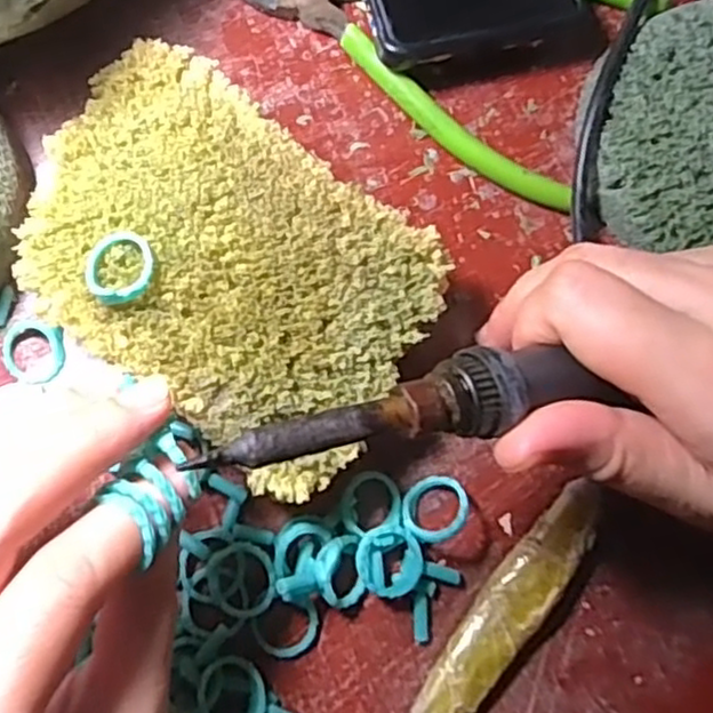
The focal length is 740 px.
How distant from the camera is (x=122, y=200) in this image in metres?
0.221

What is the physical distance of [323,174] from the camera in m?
0.228

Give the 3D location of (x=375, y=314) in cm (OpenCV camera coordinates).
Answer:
(0.5, -1.4, 23.0)

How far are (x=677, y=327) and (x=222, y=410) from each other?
0.121 m

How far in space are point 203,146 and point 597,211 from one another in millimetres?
148

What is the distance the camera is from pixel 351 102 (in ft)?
0.894

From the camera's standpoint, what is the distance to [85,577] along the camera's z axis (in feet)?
0.547

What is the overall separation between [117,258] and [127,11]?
0.360ft

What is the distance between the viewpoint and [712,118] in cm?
26.9

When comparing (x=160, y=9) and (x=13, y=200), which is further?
(x=160, y=9)

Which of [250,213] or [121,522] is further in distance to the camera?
[250,213]

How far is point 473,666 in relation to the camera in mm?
262

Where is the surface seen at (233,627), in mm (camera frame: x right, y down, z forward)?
(-41, 83, 250)

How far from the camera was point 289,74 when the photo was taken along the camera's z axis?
0.881 ft

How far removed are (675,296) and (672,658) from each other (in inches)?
5.37

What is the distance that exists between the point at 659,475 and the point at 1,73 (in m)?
0.249

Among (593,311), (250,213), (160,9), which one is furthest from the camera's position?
(160,9)

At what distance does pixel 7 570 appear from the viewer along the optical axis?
0.164 metres

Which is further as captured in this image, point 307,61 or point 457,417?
point 307,61

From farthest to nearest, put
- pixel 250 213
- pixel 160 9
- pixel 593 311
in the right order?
pixel 160 9 → pixel 250 213 → pixel 593 311

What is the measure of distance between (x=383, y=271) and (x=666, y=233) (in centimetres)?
10.5

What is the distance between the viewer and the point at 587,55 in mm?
289

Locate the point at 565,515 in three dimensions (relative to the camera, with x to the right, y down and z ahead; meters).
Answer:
(0.064, 0.048, 0.268)
